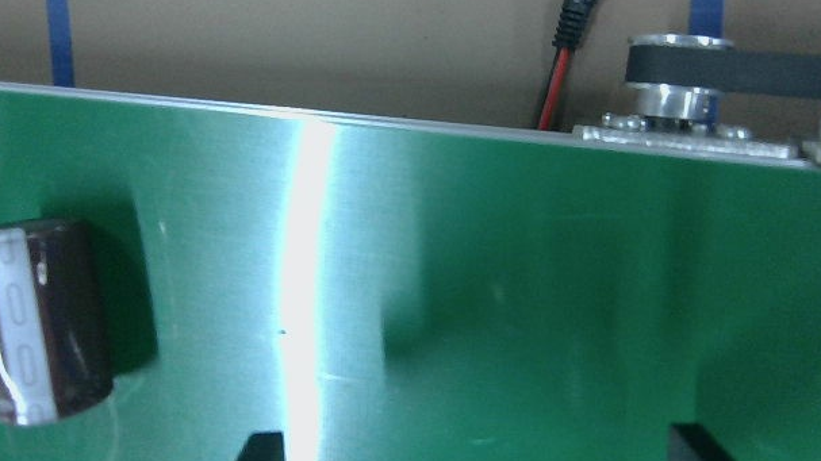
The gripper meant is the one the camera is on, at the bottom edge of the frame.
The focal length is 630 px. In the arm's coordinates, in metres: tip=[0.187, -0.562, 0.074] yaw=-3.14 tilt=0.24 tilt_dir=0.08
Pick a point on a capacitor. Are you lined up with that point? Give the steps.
Capacitor: pixel (43, 318)
Spot straight below the gripper: (477, 424)
Error right in the image ≈ -0.119 m
Error up in the image ≈ 0.028 m
Image right, in the arm's axes = (cos(yaw), sin(yaw)) = (cos(-3.14), sin(-3.14)) = (-1.000, -0.002)
Image up, in the arm's axes = (-sin(yaw), cos(yaw)) = (0.002, -1.000)
Move = error right × image right + error up × image up = -0.119 × (-1.000, -0.002) + 0.028 × (0.002, -1.000) = (0.119, -0.028) m
Goal = tip + move = (0.187, -0.562) + (0.119, -0.028) = (0.306, -0.590) m
Distance to move = √(0.119² + (-0.028)²) = 0.122 m
Lined up (within 0.02 m)? 0.122 ≥ 0.02, so no
